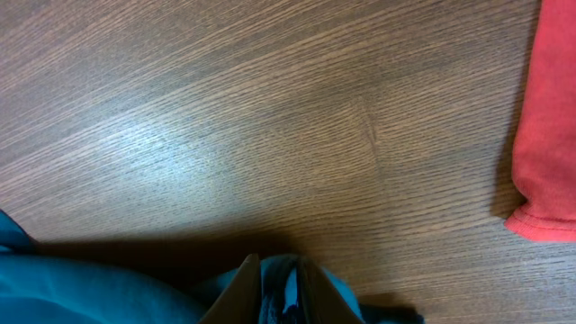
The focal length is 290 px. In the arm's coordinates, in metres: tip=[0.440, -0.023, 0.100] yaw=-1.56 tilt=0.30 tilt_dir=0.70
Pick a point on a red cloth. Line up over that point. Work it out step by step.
Red cloth: at (543, 220)
Where the gripper would land: (317, 181)
Error right in the image ≈ 0.129 m
Error up in the image ≈ -0.011 m
Image right, in the arm's axes = (cos(yaw), sin(yaw)) = (cos(-1.56), sin(-1.56)) = (0.011, -1.000)
Image up, in the arm's axes = (-sin(yaw), cos(yaw)) = (1.000, 0.011)
Move = error right × image right + error up × image up = 0.129 × (0.011, -1.000) + (-0.011) × (1.000, 0.011) = (-0.010, -0.129) m
New position = tip + move = (0.440, -0.023) + (-0.010, -0.129) = (0.430, -0.152) m
Distance to move = √((-0.010)² + (-0.129)²) = 0.129 m
Lined up already (within 0.02 m)? 0.129 ≥ 0.02, so no
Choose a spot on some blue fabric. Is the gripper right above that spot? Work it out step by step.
Blue fabric: at (57, 291)
Where the gripper would land: (317, 181)
Error right in the image ≈ -0.210 m
Error up in the image ≈ -0.102 m
Image right, in the arm's axes = (cos(yaw), sin(yaw)) = (cos(-1.56), sin(-1.56)) = (0.011, -1.000)
Image up, in the arm's axes = (-sin(yaw), cos(yaw)) = (1.000, 0.011)
Move = error right × image right + error up × image up = -0.210 × (0.011, -1.000) + (-0.102) × (1.000, 0.011) = (-0.104, 0.209) m
New position = tip + move = (0.440, -0.023) + (-0.104, 0.209) = (0.336, 0.186) m
Distance to move = √((-0.104)² + 0.209²) = 0.233 m
Lined up (within 0.02 m)? 0.233 ≥ 0.02, so no
